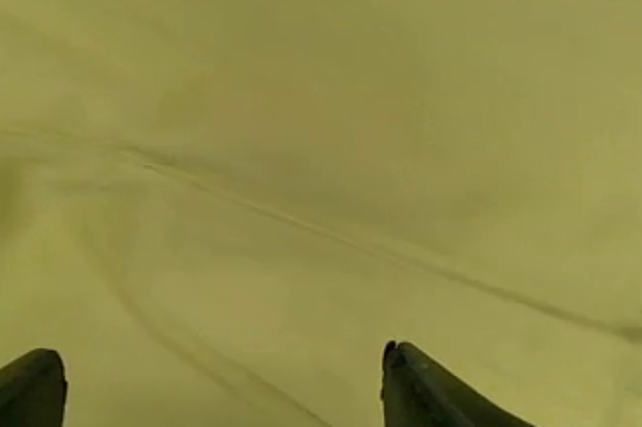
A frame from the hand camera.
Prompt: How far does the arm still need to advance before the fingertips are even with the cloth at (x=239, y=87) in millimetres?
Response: 120 mm

